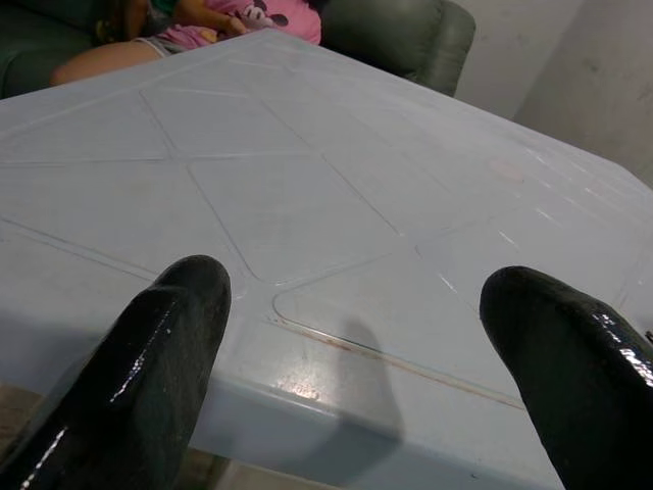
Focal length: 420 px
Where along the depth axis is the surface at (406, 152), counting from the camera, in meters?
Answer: 0.417 m
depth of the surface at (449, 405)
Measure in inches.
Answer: 6.4 in
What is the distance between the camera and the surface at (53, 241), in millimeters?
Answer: 156 mm
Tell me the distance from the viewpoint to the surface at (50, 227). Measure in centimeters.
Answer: 16.1 cm
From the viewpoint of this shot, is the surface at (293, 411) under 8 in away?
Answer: yes
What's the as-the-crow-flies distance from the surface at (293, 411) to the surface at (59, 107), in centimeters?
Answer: 22.4 cm
